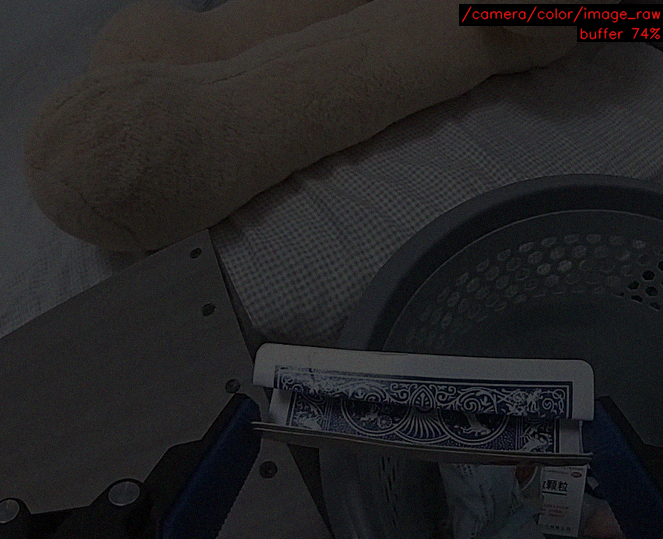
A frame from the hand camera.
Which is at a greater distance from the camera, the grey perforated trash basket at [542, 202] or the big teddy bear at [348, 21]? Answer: the big teddy bear
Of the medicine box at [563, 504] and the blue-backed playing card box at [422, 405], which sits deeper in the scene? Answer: the medicine box
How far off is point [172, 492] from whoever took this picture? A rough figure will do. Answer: 78 millimetres
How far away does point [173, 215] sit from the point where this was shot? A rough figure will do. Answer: 372 millimetres
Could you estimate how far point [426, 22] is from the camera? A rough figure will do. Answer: 447 millimetres
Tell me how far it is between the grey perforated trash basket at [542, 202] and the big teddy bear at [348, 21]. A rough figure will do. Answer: 341 millimetres
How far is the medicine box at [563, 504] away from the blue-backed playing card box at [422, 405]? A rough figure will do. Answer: 306 millimetres
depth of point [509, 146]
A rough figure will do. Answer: 468 millimetres
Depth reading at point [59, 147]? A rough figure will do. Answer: 305 millimetres
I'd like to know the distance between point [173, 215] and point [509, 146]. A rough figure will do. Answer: 352 millimetres
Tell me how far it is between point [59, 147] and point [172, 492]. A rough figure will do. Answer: 321 millimetres
